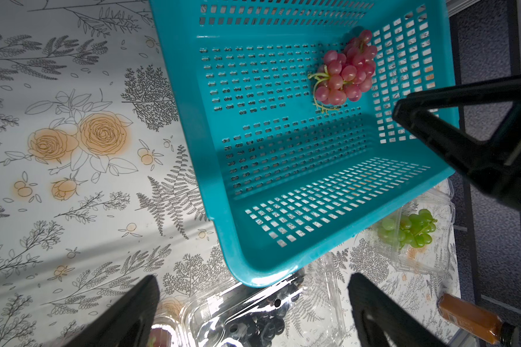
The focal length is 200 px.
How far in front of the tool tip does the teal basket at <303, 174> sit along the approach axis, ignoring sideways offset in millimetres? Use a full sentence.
The approach-axis offset between the TCP and the teal basket at <303, 174> is 192 mm.
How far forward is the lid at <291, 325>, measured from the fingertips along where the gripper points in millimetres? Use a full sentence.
The along-axis distance from the fingertips to the lid at <291, 325> works out to 98 mm.
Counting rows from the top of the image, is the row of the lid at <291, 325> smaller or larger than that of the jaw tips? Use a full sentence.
The row number is larger for the lid at <291, 325>.
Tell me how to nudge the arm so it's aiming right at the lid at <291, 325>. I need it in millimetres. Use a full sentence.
The gripper is lined up with the lid at <291, 325> once it moves 60 mm right and 230 mm down.
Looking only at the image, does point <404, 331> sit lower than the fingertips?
Yes.
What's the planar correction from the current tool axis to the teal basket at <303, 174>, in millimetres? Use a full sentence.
To center the teal basket at <303, 174> on the tool axis, the gripper moves 77 mm right and 45 mm down.
